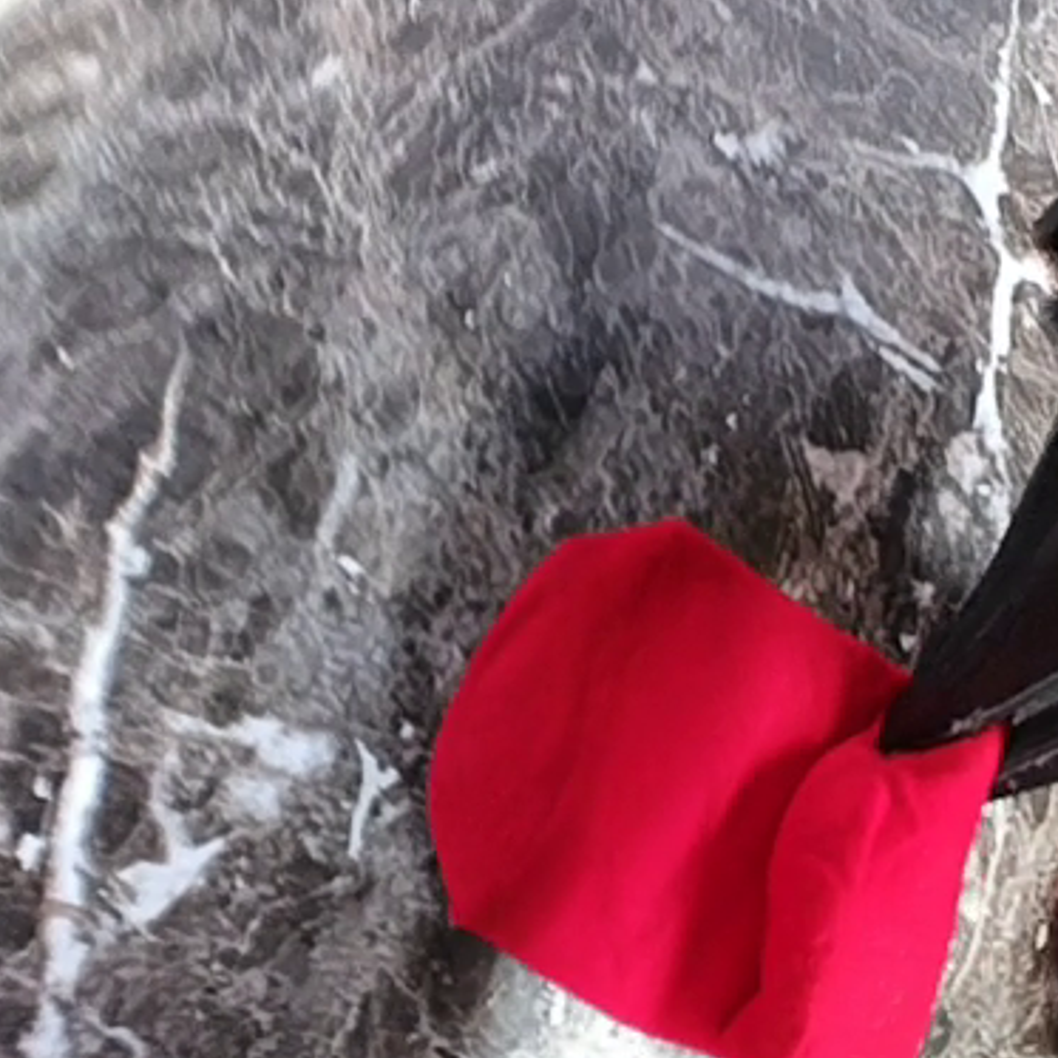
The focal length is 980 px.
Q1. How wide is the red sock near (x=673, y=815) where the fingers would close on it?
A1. Probably around 9.1 centimetres.

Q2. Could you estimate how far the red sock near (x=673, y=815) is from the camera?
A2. I'd say 15.6 centimetres.

